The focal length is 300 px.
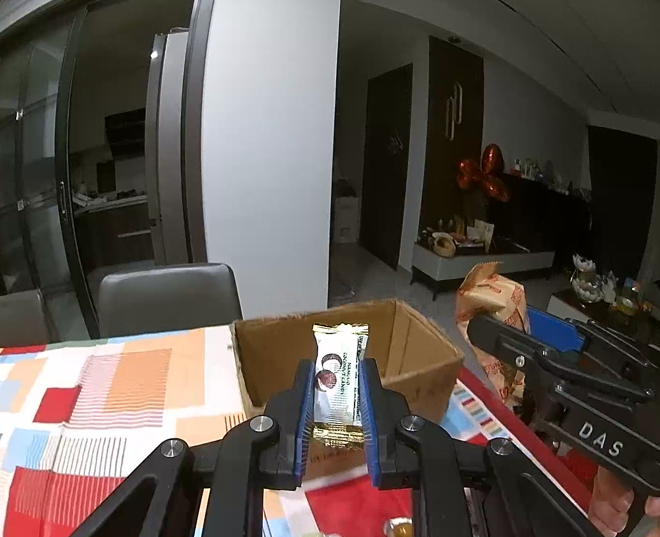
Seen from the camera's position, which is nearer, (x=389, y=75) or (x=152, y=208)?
(x=152, y=208)

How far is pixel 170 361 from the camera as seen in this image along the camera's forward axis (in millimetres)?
478

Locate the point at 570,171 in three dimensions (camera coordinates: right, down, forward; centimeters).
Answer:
(337.1, -146.8, 299.3)

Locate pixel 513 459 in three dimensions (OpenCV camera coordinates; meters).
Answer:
(0.049, 0.049, 0.054)

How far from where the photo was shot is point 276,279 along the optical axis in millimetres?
1457

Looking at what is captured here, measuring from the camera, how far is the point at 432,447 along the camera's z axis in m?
0.064

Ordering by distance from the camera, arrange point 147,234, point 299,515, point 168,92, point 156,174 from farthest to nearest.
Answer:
point 147,234 > point 156,174 > point 168,92 > point 299,515

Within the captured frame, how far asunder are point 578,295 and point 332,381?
213.5 centimetres

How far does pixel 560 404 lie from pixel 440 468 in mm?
59

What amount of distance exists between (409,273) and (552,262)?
78.29 inches

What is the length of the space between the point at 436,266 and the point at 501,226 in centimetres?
109.6

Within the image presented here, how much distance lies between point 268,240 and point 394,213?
1872mm

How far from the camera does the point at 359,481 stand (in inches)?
11.34

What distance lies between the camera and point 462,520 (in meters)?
0.040

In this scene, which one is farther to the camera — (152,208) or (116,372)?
(152,208)

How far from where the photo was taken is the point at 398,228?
2.885 meters

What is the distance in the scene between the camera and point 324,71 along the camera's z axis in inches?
45.46

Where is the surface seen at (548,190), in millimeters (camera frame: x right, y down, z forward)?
(2573, -994, 2737)

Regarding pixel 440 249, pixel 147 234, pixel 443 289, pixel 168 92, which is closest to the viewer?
pixel 168 92

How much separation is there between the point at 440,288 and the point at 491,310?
2.513m

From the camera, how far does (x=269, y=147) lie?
1218 millimetres

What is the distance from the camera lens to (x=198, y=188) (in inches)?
46.26

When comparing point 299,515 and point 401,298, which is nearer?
point 299,515
